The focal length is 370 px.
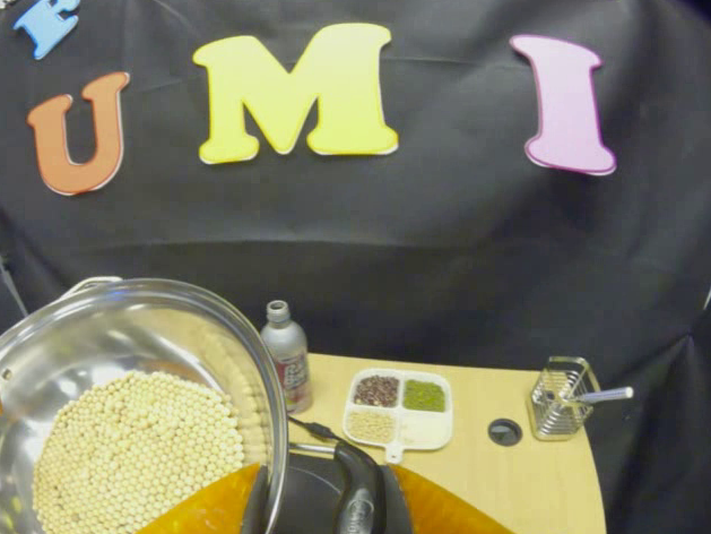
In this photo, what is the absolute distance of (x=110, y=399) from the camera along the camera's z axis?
20.6cm

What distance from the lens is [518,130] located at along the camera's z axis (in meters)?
0.535

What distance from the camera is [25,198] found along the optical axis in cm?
57.5

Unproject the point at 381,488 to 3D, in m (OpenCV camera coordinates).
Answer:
(0.012, 0.093, 0.113)

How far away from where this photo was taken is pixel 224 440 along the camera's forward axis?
18.3 centimetres

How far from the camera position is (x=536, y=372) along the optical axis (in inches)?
22.16

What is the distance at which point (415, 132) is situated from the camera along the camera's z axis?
57.3 cm

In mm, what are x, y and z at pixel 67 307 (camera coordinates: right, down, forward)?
(-220, 24, 214)

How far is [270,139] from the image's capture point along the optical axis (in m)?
0.606

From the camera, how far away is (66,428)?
18.3cm

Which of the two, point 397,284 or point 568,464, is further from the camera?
point 397,284

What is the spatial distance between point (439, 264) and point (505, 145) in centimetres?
27.5

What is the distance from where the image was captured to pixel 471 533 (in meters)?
0.074

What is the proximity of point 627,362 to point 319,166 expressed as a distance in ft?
2.725

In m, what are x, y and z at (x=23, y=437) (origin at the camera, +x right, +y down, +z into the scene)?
(-0.254, 0.134, 0.157)

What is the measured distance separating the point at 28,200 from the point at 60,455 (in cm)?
77.4

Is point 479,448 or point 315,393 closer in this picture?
point 479,448

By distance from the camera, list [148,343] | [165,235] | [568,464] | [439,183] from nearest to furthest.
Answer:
[148,343]
[568,464]
[439,183]
[165,235]

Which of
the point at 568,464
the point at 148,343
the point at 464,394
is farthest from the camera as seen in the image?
the point at 464,394

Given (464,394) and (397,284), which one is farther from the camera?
(397,284)

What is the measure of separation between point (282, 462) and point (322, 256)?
1.861 ft

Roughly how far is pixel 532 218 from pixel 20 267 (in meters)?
1.156

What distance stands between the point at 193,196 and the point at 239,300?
0.267 metres
